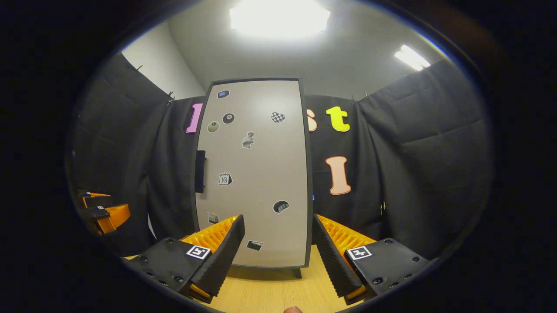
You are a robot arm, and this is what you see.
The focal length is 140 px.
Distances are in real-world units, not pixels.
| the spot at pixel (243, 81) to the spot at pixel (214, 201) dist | 20 inches. |
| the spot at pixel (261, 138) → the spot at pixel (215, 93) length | 12 inches. |
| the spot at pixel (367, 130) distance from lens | 34 inches. |
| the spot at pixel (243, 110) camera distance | 17 inches. |
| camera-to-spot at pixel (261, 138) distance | 16 inches. |
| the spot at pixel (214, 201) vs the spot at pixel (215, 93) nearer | The spot at pixel (214, 201). |
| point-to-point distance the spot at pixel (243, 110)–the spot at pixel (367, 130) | 35 inches. |
